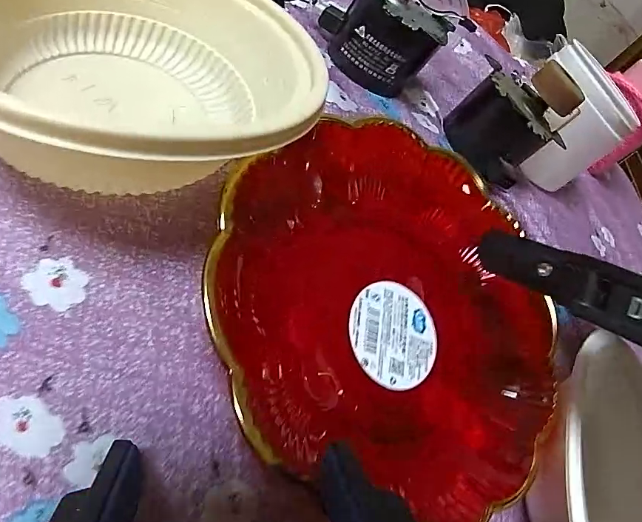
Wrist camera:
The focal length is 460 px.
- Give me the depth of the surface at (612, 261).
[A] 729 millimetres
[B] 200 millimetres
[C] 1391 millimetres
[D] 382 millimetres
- D
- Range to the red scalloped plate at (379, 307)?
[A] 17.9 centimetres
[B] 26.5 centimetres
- A
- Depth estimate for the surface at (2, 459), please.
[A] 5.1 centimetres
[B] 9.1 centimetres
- B
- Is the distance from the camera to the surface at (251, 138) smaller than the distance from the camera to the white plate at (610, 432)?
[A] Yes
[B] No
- A
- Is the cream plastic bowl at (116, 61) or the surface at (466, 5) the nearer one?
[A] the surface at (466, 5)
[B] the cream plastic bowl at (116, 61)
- B
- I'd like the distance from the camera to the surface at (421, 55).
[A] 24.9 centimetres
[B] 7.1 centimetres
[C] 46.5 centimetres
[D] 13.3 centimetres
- A
